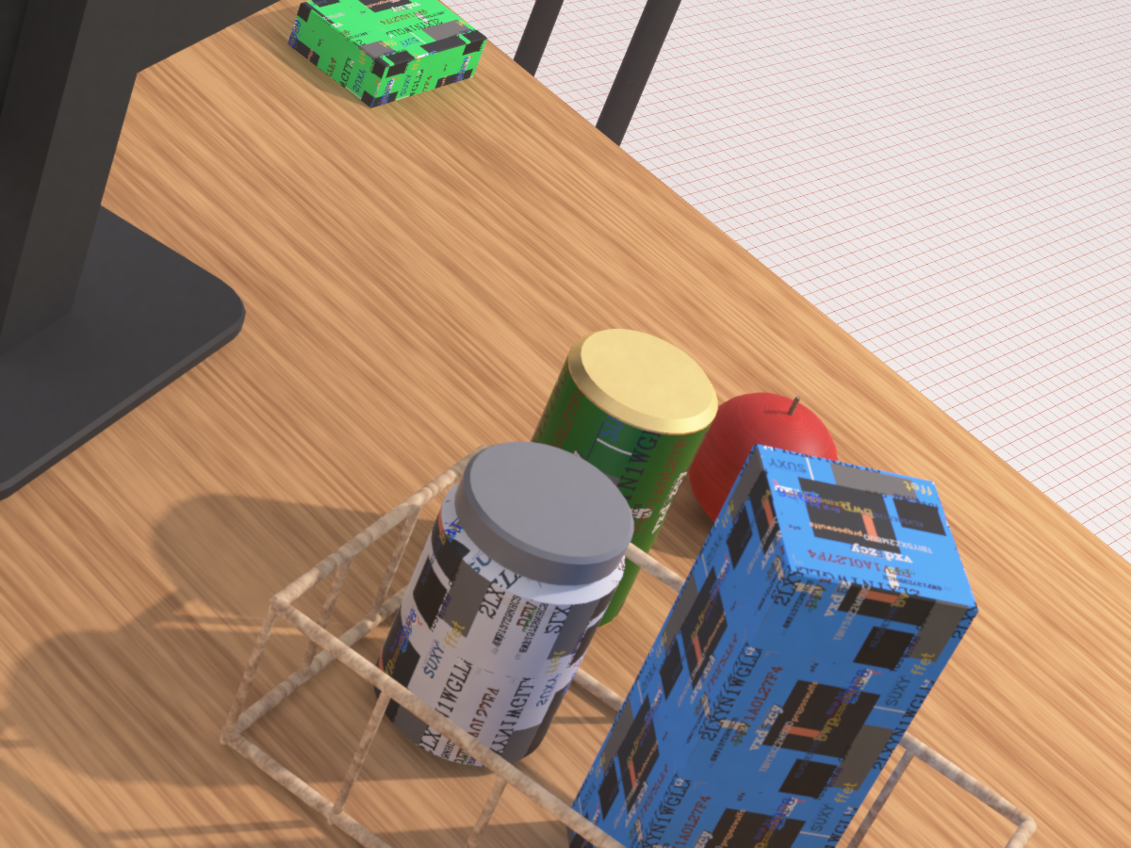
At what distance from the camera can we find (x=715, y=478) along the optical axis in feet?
3.63

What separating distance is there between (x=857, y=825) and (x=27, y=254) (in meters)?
0.42

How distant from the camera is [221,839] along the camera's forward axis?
88.4 centimetres

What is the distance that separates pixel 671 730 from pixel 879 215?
1974 mm

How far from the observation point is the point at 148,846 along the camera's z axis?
0.87 m

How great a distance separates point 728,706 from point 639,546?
0.20 metres

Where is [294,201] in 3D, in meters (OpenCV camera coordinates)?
(-0.139, -0.114, 1.231)

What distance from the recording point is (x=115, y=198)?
1.18 meters

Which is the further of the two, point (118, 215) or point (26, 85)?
point (118, 215)

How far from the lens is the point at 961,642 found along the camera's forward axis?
1.14m

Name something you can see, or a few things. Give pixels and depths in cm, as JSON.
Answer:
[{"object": "jar", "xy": [506, 597], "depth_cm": 89.8}]

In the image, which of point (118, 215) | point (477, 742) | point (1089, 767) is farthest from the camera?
point (118, 215)

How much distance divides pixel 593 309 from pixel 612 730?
37.3 centimetres

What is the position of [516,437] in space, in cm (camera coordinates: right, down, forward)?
(-2.3, 0.6, 113.9)

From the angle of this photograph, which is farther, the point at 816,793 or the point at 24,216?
the point at 24,216

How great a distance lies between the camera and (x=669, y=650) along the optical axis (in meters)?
0.88

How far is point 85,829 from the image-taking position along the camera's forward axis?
2.839 ft

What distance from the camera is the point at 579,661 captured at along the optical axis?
0.94 metres
